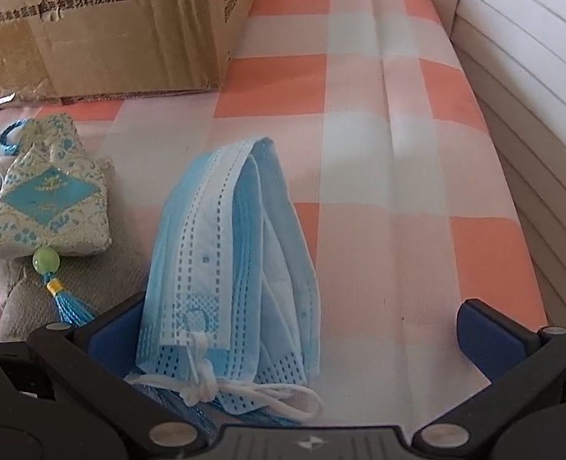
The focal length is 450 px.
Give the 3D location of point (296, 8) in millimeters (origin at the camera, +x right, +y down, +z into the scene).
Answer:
(8, -151, 289)

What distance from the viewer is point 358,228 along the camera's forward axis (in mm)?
173

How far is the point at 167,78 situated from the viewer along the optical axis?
221 millimetres

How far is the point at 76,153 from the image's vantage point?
0.593ft

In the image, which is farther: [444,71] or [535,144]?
[535,144]

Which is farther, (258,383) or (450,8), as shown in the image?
(450,8)

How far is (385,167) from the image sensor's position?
19.3 centimetres

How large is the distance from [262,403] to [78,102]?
200 millimetres

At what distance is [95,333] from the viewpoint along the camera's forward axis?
9.6 cm

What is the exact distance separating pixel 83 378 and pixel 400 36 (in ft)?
0.854

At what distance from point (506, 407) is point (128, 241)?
0.146 metres

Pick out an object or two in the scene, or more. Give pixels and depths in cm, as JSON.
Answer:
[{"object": "cardboard box", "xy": [110, 31], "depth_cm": 19.8}, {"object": "brocade sachet", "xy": [49, 204], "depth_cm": 15.3}, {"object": "grey cloth", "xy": [104, 284], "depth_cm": 14.9}]

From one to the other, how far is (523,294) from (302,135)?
11.8cm

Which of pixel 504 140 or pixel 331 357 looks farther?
pixel 504 140

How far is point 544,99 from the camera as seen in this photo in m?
0.262

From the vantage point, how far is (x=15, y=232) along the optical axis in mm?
141

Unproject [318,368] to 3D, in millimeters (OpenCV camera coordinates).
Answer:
(10, 42, 137)

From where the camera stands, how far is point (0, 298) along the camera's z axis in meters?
0.145
